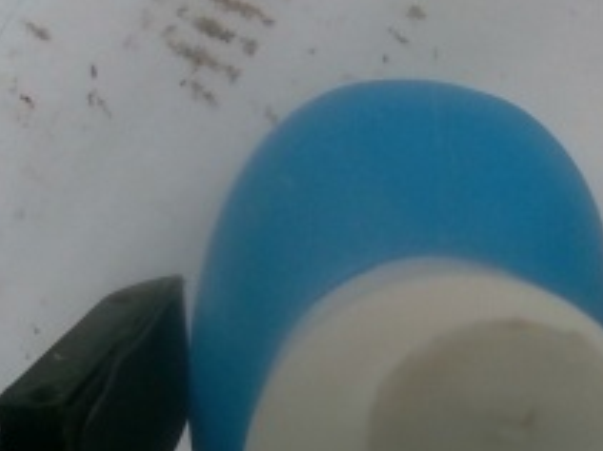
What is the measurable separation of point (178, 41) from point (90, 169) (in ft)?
0.183

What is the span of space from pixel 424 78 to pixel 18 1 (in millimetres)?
144

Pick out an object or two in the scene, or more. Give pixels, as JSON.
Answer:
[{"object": "bottle", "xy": [415, 201]}]

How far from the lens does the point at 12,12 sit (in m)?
0.228

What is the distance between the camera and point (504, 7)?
0.222 m

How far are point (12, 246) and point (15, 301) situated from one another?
2.0cm

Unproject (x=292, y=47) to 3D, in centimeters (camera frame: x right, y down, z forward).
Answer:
(-0.2, -6.3, 22.6)

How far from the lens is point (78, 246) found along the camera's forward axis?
0.769 feet

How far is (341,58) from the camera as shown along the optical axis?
0.740 feet

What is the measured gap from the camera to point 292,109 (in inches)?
8.96

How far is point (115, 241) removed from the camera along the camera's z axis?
23.4 cm

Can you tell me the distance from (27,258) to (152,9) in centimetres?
10.0

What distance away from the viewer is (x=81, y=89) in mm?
230

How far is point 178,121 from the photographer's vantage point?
0.229m

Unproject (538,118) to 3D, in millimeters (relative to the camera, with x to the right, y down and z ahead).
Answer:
(87, -39, 225)
